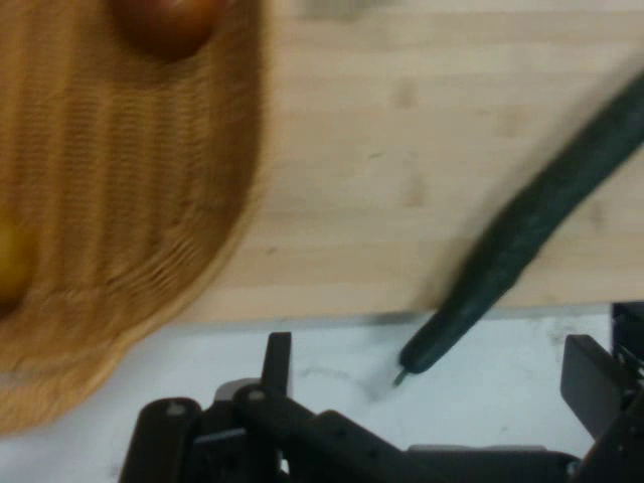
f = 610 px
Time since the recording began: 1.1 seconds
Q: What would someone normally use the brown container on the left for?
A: Holding or carrying things like fruit
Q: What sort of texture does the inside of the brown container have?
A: A ribbed, woven texture
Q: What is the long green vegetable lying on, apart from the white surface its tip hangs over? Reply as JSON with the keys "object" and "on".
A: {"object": "long green vegetable", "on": "light wooden board"}
Q: What's the distance from my viewpoint to the basket at pixel [120, 252]? [mm] A rough figure will do.
A: 380
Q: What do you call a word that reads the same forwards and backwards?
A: A word that reads the same both ways is called a palindrome.
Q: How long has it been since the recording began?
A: 1.1 seconds
